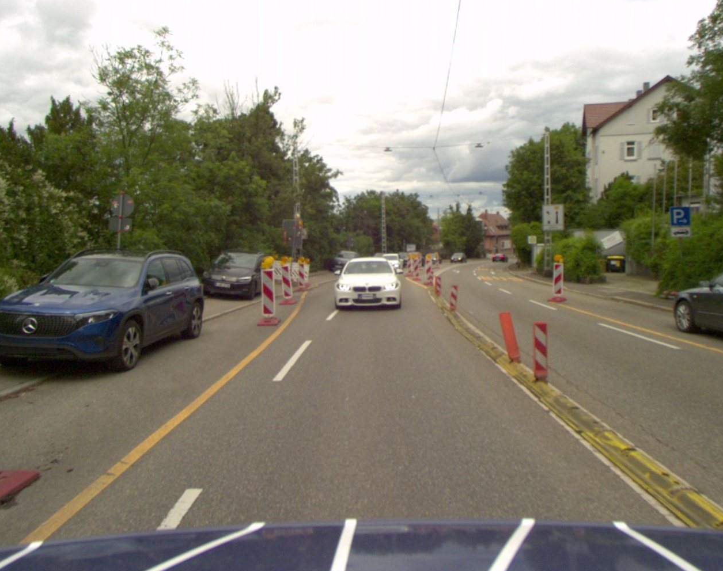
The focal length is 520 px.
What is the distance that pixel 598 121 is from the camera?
58.1 meters

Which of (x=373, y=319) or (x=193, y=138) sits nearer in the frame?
(x=373, y=319)

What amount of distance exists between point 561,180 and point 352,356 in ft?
147

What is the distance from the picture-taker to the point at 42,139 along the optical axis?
20.6m

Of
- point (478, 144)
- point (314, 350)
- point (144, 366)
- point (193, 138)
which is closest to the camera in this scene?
point (144, 366)

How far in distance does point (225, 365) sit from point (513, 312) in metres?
8.71

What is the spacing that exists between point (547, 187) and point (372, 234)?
1093 inches

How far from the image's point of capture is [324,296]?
2047 cm

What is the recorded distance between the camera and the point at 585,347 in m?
9.14

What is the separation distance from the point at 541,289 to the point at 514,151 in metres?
29.8

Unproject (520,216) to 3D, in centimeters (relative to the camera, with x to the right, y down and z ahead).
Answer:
(1547, -685, 5113)

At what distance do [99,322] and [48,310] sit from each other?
0.69 meters

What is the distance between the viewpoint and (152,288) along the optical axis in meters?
8.11

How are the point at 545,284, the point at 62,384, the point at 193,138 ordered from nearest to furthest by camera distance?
the point at 62,384 < the point at 193,138 < the point at 545,284

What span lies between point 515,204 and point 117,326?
50907 millimetres

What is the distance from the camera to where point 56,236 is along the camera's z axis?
14.7 metres

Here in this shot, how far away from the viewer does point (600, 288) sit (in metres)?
23.9

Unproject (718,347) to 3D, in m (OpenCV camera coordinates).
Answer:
(6.27, 1.08, 9.41)

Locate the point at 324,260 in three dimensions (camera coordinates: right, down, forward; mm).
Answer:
(-2889, -1992, 40310)

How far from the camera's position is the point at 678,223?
52.8ft

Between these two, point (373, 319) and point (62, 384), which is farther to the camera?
point (373, 319)

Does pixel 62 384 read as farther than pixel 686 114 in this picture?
No

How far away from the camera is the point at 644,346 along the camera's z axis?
9.31 meters
